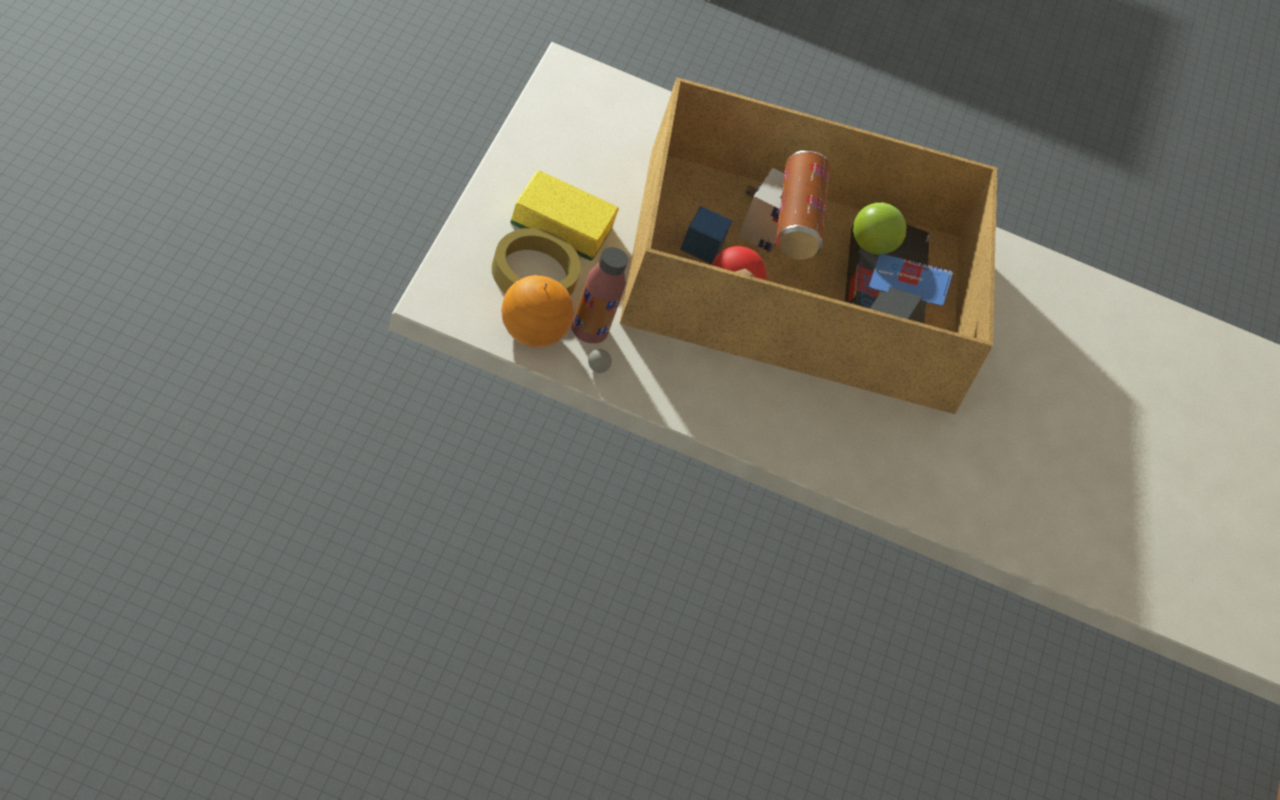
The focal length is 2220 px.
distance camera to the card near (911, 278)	2.53 metres
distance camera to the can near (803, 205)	2.53 metres
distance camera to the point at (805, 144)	2.66 metres
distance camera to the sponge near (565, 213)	2.55 metres
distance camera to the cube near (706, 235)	2.57 metres
